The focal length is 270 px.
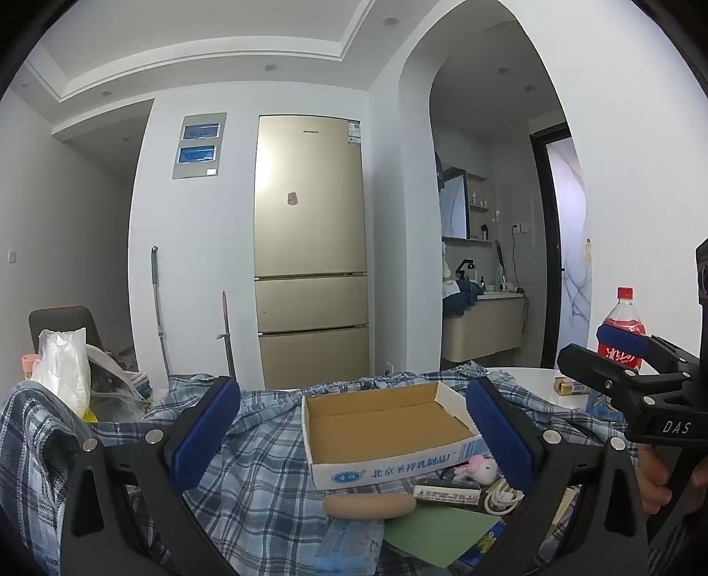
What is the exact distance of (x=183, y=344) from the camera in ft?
4.839

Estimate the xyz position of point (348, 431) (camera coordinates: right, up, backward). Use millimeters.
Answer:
(-9, -196, -369)

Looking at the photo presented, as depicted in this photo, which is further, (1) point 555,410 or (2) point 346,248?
(2) point 346,248

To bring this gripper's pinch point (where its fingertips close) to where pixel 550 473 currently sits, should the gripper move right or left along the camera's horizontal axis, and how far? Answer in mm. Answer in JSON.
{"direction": "right", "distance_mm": 54}

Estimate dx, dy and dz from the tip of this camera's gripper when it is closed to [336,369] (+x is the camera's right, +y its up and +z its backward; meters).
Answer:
(-0.086, -0.301, -1.143)

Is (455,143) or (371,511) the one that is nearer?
(371,511)

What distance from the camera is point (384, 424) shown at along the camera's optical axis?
0.387m

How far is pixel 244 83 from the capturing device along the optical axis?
141.5cm

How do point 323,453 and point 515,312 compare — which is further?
point 515,312

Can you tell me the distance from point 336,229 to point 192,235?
955 millimetres

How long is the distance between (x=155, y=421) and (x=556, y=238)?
233.3 centimetres

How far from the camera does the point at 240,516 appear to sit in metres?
0.182

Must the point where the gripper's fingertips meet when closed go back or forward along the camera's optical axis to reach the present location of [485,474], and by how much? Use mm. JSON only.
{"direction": "forward", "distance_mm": 88}

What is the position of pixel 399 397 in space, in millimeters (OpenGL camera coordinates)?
(78, -167, -439)

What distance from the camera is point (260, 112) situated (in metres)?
1.492

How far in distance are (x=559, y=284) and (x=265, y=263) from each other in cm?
199.0

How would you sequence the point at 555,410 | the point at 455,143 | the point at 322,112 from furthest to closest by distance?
the point at 455,143 > the point at 322,112 > the point at 555,410

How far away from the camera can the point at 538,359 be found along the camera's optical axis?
1.812 metres

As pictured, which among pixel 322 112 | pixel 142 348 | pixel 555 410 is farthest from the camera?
pixel 322 112

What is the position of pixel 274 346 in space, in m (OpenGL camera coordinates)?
(-0.360, -0.214, -1.177)

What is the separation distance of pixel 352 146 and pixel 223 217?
0.891 m

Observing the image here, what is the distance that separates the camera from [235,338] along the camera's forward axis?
5.189 feet

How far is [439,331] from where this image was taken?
153.5 centimetres

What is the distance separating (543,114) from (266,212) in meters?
2.262

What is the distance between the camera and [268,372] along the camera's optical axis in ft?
3.860

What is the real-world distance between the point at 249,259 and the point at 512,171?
2229 mm

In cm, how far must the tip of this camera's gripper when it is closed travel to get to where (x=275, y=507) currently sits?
20.5
